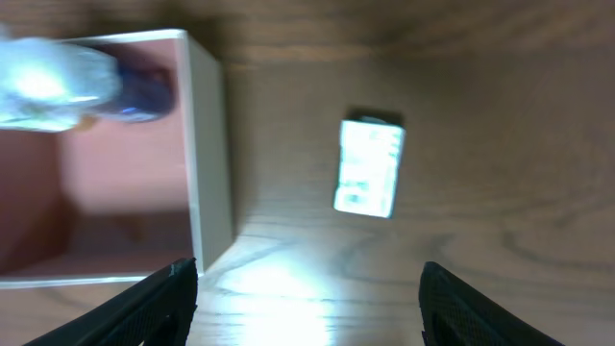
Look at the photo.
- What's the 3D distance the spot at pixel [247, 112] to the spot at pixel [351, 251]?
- 18.0 centimetres.
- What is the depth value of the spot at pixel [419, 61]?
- 31.1 centimetres.
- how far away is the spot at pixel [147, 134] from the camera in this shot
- 32.8 centimetres.
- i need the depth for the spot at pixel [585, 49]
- 30.0 centimetres.
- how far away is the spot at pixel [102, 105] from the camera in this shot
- 23.1 centimetres.
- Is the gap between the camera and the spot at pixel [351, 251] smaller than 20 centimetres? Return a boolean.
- False
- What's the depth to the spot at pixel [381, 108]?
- 31.5 centimetres.
